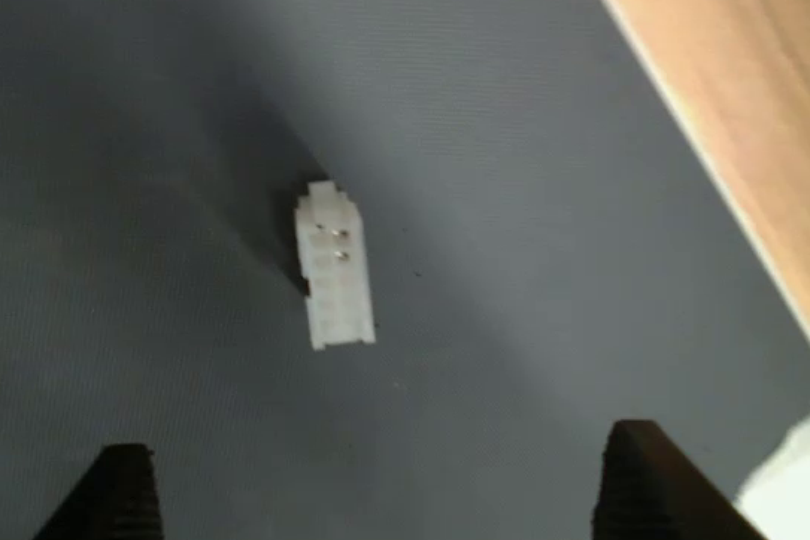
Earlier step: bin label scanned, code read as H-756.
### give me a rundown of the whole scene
A small white plastic piece that looks like a connector housing sits on a dark grey surface, casting a shadow toward the upper left. Two dark gripper fingers poke in at the bottom, with a light wood surface in the top right corner. Something bright white is partly visible at the lower right edge.

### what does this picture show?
A wrist camera view of a small white plastic connector-like part on a dark grey surface, with two dark gripper fingers at the bottom edge.

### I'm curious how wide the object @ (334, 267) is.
About 12 mm

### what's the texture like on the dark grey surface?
Fine, faint ribbed or woven lines

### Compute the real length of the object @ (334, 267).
About 33 mm

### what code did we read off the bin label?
The bin label code was H-756.

